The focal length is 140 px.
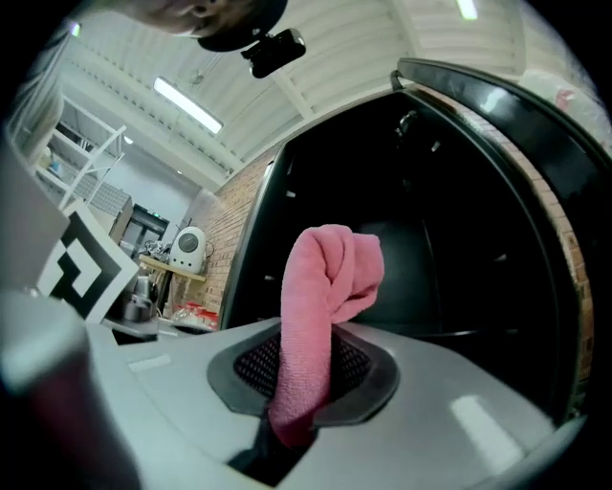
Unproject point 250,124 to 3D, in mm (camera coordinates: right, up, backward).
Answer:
(-868, 1864, -1733)

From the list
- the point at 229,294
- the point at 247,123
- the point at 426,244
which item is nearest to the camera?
the point at 229,294

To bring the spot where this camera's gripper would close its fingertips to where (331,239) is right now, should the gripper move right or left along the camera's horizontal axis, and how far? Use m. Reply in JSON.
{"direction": "right", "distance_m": 0.023}

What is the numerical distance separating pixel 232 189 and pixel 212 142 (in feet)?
3.990

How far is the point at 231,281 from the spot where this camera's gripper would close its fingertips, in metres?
0.128

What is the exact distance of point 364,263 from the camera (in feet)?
0.341

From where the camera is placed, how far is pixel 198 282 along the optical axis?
125.4 cm

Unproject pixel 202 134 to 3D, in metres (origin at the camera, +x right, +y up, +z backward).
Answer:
(-1.800, 1.937, -1.781)

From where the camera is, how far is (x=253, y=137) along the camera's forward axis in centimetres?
192.7

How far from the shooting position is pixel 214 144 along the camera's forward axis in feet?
6.430

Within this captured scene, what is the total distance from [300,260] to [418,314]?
35.5 centimetres

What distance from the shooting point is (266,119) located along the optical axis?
165.9 centimetres

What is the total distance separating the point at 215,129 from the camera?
140.4cm

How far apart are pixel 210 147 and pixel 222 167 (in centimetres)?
45.0

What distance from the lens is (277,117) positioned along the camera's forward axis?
1632 mm

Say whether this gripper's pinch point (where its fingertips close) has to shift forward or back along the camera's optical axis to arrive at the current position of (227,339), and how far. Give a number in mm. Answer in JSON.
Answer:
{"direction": "back", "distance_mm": 49}

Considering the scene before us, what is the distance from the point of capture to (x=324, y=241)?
0.096m

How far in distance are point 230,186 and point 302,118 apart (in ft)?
4.725

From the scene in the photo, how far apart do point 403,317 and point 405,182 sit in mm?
330

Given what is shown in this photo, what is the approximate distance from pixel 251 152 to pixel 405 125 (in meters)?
2.704

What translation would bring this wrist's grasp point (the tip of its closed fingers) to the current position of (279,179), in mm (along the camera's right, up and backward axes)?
(-53, 201, -191)

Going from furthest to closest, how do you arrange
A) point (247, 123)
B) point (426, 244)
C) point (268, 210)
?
point (247, 123), point (426, 244), point (268, 210)

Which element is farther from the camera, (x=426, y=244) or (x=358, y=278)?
(x=426, y=244)

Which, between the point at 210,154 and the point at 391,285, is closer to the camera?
the point at 391,285

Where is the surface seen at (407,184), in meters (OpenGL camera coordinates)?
(0.249, 0.156, -0.299)

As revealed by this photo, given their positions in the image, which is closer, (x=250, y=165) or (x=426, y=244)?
(x=426, y=244)

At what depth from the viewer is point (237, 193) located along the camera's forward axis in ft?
5.150
